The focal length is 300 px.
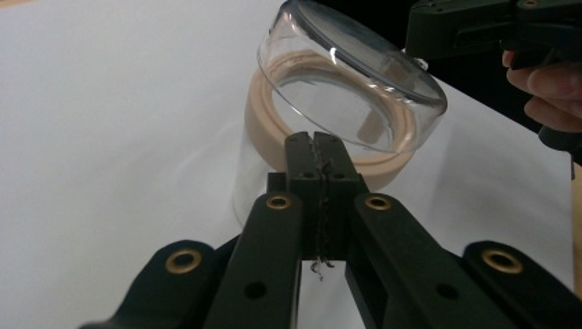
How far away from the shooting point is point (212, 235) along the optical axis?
181 millimetres

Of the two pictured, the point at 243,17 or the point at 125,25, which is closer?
the point at 125,25

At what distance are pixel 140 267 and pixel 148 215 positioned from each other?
32 mm

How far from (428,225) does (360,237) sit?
0.175m

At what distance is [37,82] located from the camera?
0.221 metres

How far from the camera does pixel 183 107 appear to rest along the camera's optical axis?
0.236 m

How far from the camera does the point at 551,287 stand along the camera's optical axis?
5.3 centimetres

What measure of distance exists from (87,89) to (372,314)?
253 mm

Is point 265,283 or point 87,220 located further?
point 87,220

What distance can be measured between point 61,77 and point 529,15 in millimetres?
314

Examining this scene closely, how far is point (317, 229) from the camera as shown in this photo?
0.089m

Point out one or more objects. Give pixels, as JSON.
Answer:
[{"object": "jar", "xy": [343, 80]}]

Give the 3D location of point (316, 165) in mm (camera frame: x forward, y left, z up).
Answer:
(93, -8, 0)

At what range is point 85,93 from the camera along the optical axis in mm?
224

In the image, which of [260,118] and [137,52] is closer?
[260,118]

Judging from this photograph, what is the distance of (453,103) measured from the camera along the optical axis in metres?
0.328

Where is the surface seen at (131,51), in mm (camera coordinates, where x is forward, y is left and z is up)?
(263, 141, 100)

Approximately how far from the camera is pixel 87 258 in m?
0.158
